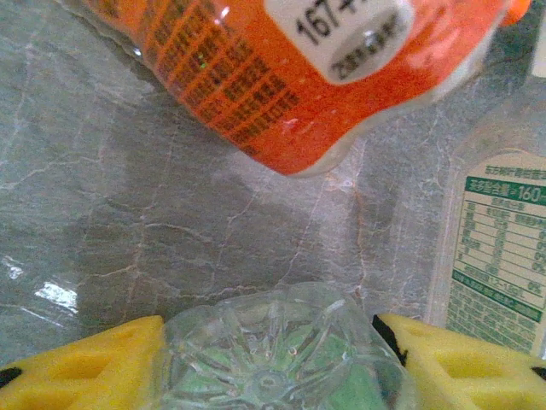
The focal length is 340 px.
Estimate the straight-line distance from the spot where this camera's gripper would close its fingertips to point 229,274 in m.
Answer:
0.020

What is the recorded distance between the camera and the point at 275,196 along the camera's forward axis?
0.099 m

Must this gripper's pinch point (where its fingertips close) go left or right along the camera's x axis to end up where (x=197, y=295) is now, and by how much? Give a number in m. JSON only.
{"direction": "left", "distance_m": 0.022}

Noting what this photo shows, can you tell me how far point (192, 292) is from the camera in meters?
0.098

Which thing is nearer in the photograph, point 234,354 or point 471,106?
point 234,354

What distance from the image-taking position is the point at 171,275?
95mm

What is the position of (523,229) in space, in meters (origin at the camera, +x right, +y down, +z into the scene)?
(0.060, 0.006, 0.079)

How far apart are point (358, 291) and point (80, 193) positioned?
0.294ft

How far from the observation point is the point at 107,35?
79 mm

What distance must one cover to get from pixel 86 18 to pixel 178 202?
0.160ft

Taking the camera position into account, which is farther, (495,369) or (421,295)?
(421,295)

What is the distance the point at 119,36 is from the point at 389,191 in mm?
88

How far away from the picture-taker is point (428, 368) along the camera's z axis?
2.41 inches

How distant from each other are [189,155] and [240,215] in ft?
0.072

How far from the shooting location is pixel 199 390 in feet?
0.235

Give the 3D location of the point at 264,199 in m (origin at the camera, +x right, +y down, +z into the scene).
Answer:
(-0.001, -0.002, 0.098)

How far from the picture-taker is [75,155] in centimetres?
8.3

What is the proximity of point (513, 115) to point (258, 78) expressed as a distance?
0.116 meters

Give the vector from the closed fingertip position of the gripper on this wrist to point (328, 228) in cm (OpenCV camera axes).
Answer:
(1.8, -2.8, 1.2)

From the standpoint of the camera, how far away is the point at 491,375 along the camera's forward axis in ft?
0.205

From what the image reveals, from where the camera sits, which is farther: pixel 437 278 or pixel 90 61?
pixel 437 278

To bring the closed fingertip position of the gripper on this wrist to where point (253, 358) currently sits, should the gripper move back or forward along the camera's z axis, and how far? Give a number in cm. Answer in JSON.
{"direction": "back", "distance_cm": 1.7}

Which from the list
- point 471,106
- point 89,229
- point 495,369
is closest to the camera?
point 495,369

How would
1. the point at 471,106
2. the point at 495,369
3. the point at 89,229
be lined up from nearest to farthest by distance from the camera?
the point at 495,369 < the point at 89,229 < the point at 471,106

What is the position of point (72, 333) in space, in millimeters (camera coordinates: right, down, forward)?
(-54, 35, 91)

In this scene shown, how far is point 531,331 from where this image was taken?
0.077 metres

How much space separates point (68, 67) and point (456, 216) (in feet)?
0.366
